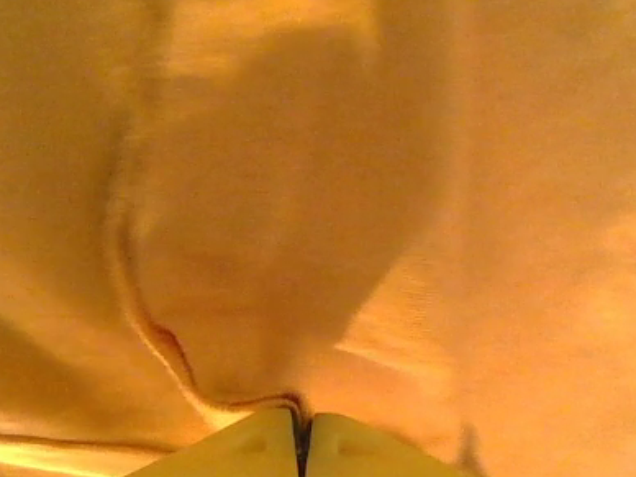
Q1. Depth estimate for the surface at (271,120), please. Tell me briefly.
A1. Looks like 0.093m.

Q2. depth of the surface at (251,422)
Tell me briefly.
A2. Roughly 0.088m from the viewpoint.

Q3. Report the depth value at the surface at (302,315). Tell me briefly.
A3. About 0.109m.

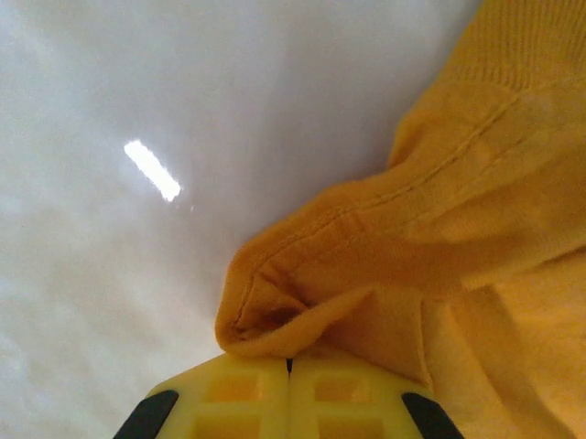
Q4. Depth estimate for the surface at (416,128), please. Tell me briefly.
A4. Looks like 0.069m.

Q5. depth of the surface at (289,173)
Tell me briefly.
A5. Roughly 0.077m from the viewpoint.

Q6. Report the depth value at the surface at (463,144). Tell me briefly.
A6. About 0.067m.

